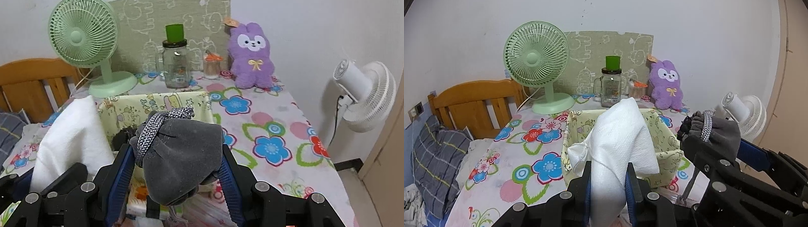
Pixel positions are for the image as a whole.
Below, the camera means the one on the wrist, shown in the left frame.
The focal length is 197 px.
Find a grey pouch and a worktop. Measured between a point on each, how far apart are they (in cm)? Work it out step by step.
Grey pouch: at (182, 155), depth: about 10.0 cm
Worktop: at (272, 168), depth: about 29.8 cm
Gap across the image: about 18.9 cm
Depth gap = 29.8 - 10.0 = 19.8 cm
Total distance = sqrt(gap across the image^2 + depth gap^2) = sqrt(18.9^2 + 19.8^2) = 27.4 cm
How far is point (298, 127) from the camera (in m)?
0.376
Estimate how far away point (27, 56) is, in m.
0.739
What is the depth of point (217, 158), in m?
0.098
